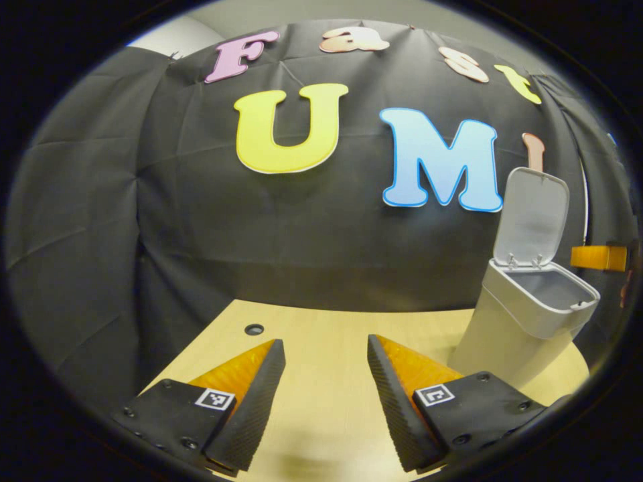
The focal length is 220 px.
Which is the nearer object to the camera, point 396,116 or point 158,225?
point 396,116

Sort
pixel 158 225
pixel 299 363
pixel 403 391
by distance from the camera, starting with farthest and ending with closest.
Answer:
pixel 158 225 → pixel 299 363 → pixel 403 391

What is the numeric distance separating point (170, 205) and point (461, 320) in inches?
42.80

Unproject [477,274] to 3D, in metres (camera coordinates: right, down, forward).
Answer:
(0.492, 0.117, 0.537)

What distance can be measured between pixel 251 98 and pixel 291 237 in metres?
0.516

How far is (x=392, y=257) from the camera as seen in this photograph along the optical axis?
570 millimetres

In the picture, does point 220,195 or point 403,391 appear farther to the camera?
point 220,195

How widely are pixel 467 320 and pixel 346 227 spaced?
1.694 ft

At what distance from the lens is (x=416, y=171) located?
0.501 metres

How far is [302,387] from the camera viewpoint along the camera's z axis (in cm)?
34.0

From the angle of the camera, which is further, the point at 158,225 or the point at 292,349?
the point at 158,225

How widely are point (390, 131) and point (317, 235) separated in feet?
1.269

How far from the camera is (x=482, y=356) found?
24.1 cm

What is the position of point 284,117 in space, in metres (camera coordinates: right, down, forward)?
(-0.106, -0.400, 0.511)

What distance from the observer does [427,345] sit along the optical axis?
17.75 inches

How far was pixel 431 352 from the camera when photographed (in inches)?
16.57

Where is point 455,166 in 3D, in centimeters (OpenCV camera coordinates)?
(36.7, -23.7, 47.6)

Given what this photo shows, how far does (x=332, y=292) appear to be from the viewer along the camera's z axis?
624 millimetres

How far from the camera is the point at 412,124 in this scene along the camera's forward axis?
0.467 m

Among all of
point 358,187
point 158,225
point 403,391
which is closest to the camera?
point 403,391

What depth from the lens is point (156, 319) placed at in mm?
753

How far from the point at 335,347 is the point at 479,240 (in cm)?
52.6

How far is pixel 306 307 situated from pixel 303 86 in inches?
30.71
